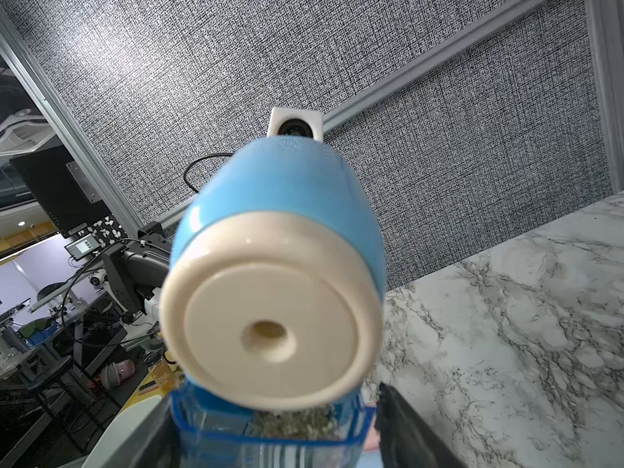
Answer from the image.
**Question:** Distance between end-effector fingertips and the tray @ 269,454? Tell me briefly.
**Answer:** I estimate 1.7 cm.

